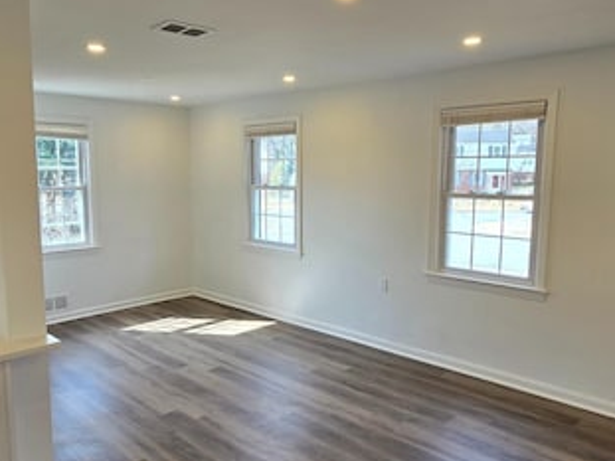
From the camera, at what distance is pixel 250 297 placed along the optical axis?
5917 mm

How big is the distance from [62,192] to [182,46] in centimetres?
288

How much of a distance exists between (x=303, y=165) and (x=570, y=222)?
246 cm

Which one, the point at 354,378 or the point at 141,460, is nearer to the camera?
the point at 141,460

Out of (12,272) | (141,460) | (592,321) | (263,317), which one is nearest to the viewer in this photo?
(12,272)

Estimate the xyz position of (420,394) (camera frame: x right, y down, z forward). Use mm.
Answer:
(792, 1167, 3767)

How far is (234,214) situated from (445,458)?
3701mm

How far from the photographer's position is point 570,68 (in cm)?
348

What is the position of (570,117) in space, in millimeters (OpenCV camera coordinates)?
(1714, -740, 3518)

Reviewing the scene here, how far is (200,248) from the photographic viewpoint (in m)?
6.43

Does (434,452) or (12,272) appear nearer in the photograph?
(12,272)

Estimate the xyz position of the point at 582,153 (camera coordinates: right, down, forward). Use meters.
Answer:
(1.78, -0.50, 3.50)

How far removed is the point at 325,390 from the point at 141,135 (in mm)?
3597

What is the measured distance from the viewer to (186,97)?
547 centimetres

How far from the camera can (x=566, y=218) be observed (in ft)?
11.8

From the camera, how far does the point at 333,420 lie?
337 centimetres

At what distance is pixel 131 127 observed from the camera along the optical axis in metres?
5.70

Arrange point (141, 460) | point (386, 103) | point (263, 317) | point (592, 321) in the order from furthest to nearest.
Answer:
1. point (263, 317)
2. point (386, 103)
3. point (592, 321)
4. point (141, 460)

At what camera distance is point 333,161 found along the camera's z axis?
490 cm

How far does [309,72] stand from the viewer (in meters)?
4.16

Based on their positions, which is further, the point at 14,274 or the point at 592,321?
the point at 592,321

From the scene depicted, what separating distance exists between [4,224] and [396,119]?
10.4 ft

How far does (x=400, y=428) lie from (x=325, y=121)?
281cm
